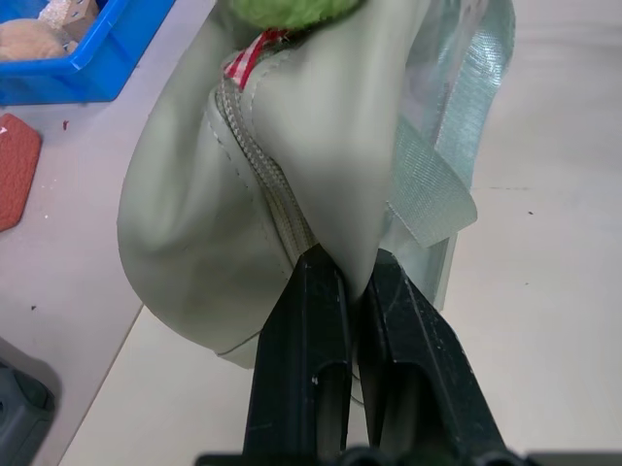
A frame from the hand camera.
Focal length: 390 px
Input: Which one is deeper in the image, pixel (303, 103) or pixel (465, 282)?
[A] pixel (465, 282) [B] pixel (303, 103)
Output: A
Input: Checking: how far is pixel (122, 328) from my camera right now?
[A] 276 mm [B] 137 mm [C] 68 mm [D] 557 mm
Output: A
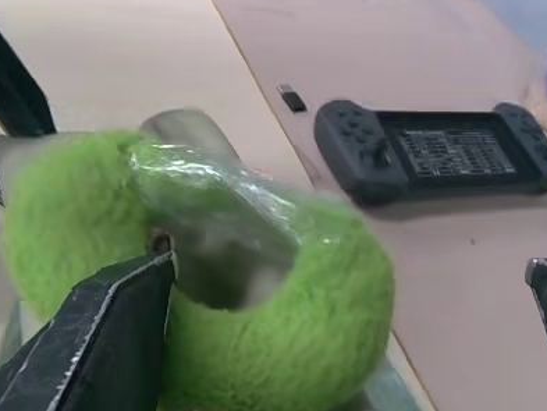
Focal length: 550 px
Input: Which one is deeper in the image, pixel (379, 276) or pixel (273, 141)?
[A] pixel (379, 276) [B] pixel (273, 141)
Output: B
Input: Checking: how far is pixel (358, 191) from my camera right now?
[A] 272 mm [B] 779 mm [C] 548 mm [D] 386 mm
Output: D
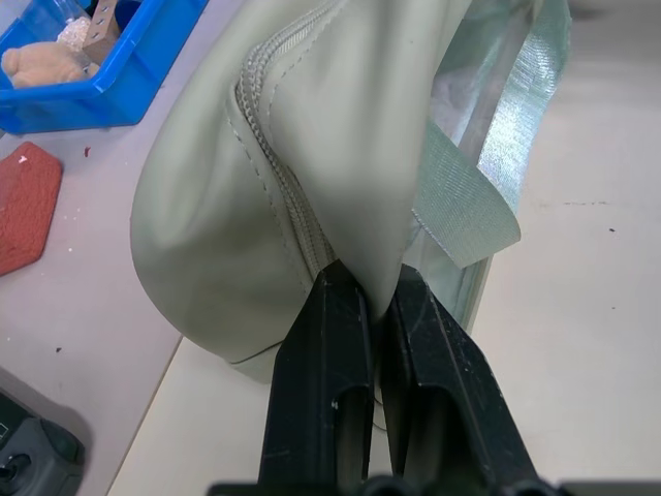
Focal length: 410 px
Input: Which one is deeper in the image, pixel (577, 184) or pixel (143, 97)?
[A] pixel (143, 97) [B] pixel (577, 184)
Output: A
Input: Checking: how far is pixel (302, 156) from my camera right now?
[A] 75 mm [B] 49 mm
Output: A
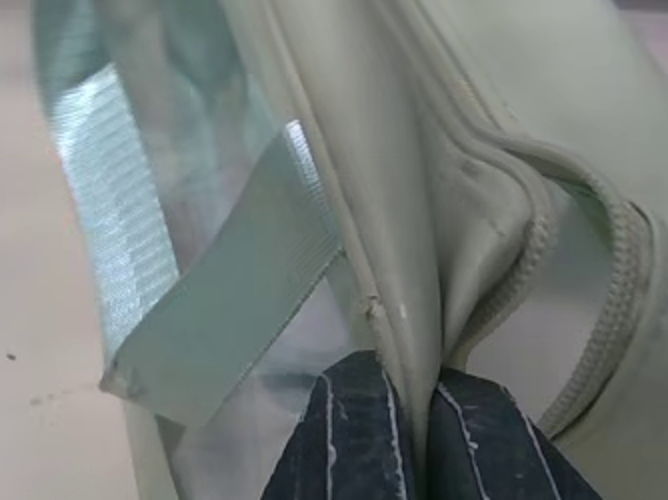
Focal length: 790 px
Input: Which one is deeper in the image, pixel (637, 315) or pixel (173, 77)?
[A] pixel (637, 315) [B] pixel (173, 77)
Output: B
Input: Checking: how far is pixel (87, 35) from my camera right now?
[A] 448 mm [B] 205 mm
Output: B
